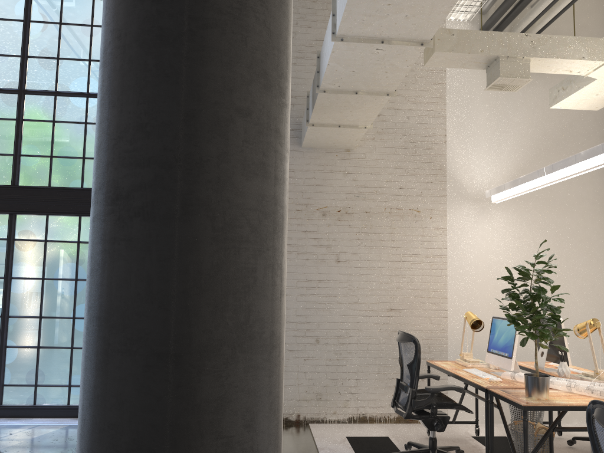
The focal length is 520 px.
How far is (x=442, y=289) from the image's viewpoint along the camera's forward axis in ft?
19.1

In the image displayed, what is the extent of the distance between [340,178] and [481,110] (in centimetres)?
185

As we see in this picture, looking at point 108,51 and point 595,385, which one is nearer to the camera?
point 108,51

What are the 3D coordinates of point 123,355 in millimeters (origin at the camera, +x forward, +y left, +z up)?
(1175, 401, -271)

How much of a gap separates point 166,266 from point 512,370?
376 cm

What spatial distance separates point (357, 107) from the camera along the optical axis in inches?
177

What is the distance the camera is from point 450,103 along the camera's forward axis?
6.05 meters

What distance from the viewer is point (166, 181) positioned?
1199 mm

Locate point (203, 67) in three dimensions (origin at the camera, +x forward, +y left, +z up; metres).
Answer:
(1.23, 0.23, 0.39)

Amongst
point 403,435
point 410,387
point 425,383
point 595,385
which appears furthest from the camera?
point 425,383

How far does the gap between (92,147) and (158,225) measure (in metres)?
5.31

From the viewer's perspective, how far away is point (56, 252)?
5.84 metres

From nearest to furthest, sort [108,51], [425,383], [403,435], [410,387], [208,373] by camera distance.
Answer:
[208,373] → [108,51] → [410,387] → [403,435] → [425,383]

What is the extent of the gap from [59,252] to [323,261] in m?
2.95

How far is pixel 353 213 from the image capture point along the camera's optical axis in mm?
5831

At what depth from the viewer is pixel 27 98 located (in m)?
5.98

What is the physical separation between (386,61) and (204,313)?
2.86 m

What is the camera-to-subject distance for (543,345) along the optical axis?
12.0ft

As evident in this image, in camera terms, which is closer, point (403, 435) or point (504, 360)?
point (504, 360)

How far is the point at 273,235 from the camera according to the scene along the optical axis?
1.33 m

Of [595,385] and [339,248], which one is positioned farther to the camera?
[339,248]

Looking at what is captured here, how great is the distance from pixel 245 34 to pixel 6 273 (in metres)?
5.51

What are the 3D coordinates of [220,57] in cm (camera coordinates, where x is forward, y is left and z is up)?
(125, 19, 42)
